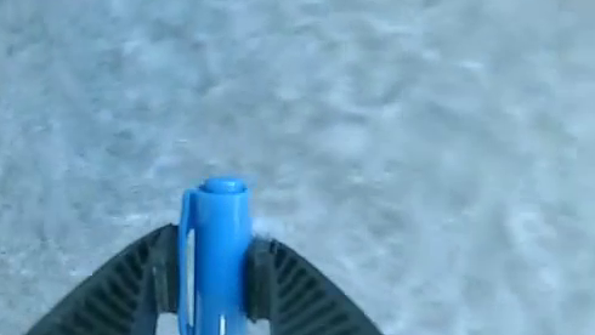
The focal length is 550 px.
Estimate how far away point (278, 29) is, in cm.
18.9
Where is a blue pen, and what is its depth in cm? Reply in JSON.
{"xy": [216, 209], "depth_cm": 11.9}
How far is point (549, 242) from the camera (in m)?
0.195
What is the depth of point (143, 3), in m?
0.187
